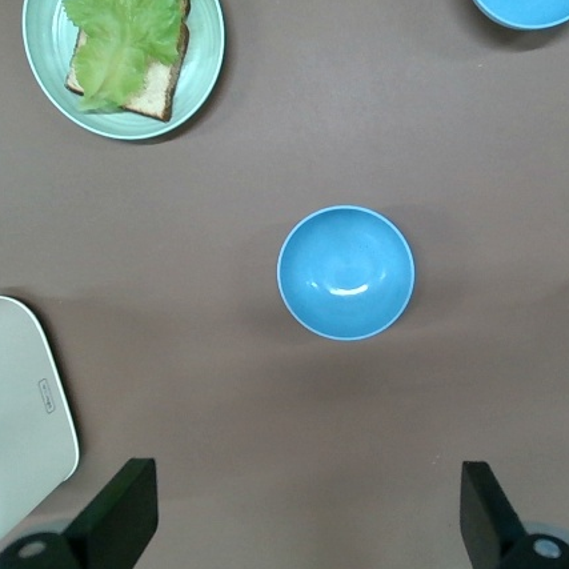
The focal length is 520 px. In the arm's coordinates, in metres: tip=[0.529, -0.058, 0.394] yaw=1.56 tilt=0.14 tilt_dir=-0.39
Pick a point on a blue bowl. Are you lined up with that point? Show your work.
Blue bowl: at (344, 261)
Spot straight below the gripper: (352, 258)
Gap right in the picture ~ -0.009 m
Gap up in the picture ~ -0.003 m
Picture right, in the arm's axes = (cos(yaw), sin(yaw)) = (cos(1.56), sin(1.56)) = (0.011, 1.000)
Picture up, in the arm's axes = (-sin(yaw), cos(yaw)) = (-1.000, 0.011)
Move = gap right * picture right + gap up * picture up = -0.009 * (0.011, 1.000) + (-0.003) * (-1.000, 0.011) = (0.003, -0.009) m
New position = tip + move = (0.529, -0.058) + (0.003, -0.009) = (0.532, -0.067) m
Length of the move = sqrt(0.003**2 + (-0.009)**2) = 0.009 m
Lined up (within 0.02 m)? 0.009 < 0.02, so yes
